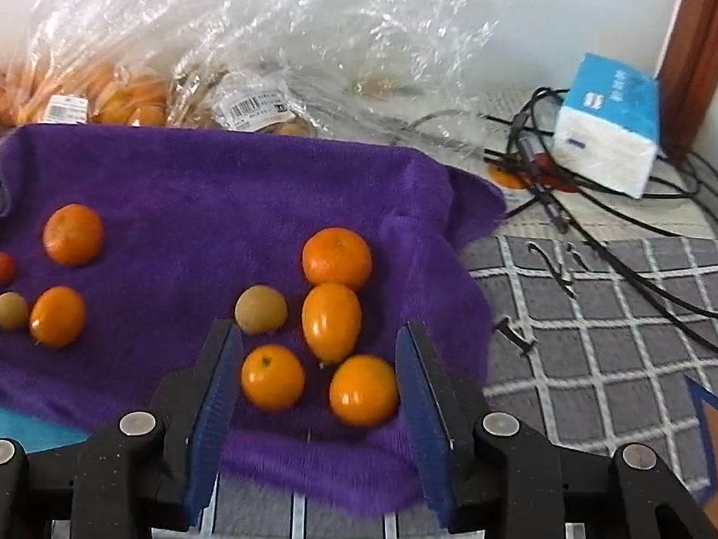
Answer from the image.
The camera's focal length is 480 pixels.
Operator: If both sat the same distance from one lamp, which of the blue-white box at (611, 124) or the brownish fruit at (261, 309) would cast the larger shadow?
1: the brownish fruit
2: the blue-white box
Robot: 2: the blue-white box
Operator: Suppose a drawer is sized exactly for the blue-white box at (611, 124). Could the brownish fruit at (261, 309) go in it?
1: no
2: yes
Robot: 2: yes
